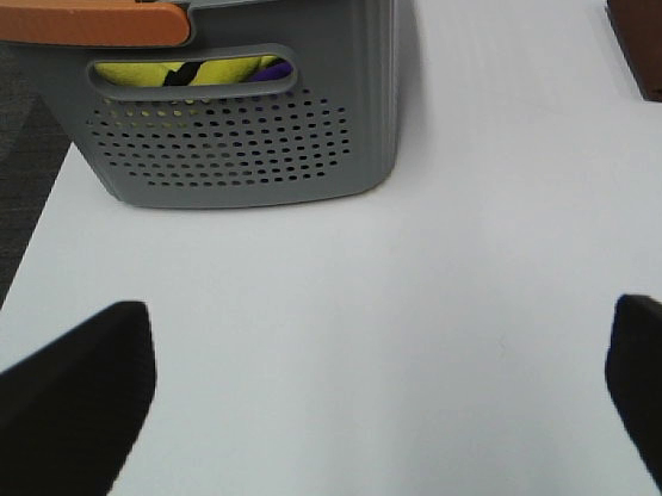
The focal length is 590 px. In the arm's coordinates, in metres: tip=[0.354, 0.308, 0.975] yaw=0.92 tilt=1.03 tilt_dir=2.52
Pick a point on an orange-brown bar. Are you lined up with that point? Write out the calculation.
Orange-brown bar: at (90, 20)
Going straight down, the gripper lands: below the image
Error right in the image ≈ -0.143 m
Error up in the image ≈ 0.195 m
Image right, in the arm's axes = (cos(yaw), sin(yaw)) = (cos(0.92), sin(0.92)) = (0.606, 0.796)
Image up, in the arm's axes = (-sin(yaw), cos(yaw)) = (-0.796, 0.606)
Move = error right · image right + error up · image up = -0.143 · (0.606, 0.796) + 0.195 · (-0.796, 0.606) = (-0.242, 0.004) m
Goal = tip + move = (0.354, 0.308) + (-0.242, 0.004) = (0.112, 0.312) m
Distance to move = √((-0.242)² + 0.004²) = 0.242 m
Lined up (within 0.02 m)? 0.242 ≥ 0.02, so no
